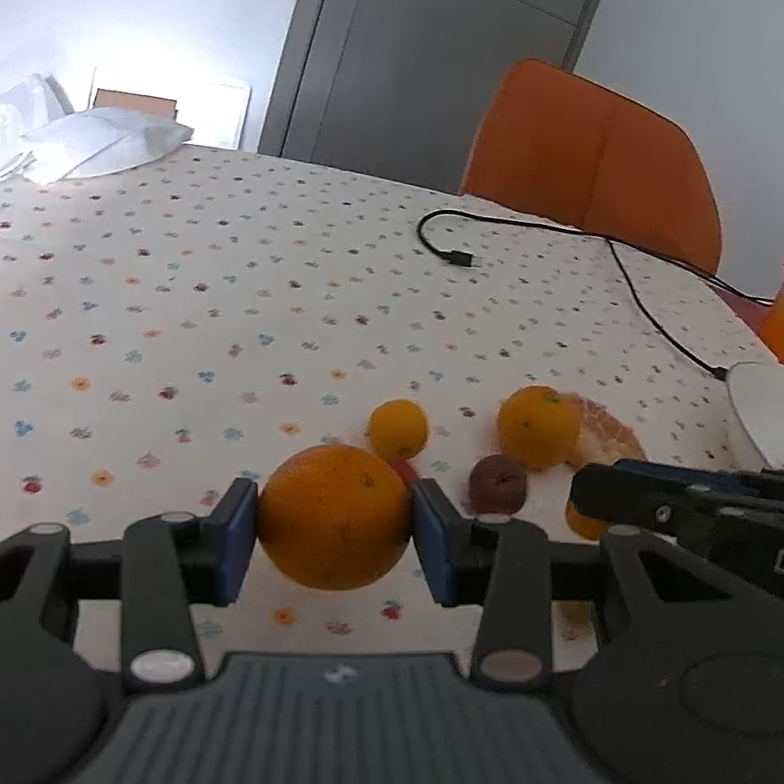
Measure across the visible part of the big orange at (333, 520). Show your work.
Physical span ≈ 3.5 cm
Endpoints: (333, 444), (333, 590)
Span in the image = 590 − 444 = 146 px
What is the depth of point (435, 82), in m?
1.628
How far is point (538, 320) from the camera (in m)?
0.394
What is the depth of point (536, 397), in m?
0.257
